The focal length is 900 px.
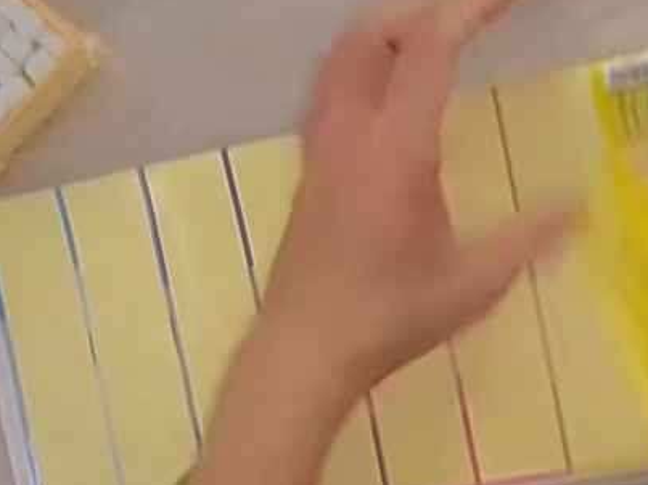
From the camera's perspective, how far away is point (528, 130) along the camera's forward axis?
401mm

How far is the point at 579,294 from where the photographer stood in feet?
1.322

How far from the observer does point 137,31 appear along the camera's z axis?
1.306 feet

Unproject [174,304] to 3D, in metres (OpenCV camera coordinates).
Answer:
(-0.069, 0.029, 0.411)

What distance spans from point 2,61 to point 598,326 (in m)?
0.289

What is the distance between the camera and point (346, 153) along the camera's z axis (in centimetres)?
31.4

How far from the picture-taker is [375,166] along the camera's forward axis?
310 mm

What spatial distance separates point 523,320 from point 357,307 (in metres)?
0.119

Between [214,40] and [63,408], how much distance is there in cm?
18.4

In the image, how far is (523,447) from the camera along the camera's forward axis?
1.326 ft

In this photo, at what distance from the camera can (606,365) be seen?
0.404 metres

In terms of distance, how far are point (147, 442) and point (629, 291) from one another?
22.5cm

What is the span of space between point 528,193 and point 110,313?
0.196 m

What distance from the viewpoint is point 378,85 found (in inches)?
12.35

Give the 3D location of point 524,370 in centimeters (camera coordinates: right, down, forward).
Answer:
(8.8, 5.7, 40.6)

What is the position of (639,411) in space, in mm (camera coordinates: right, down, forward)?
(136, 74, 400)

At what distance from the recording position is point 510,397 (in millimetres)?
405

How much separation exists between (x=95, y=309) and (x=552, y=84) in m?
0.228
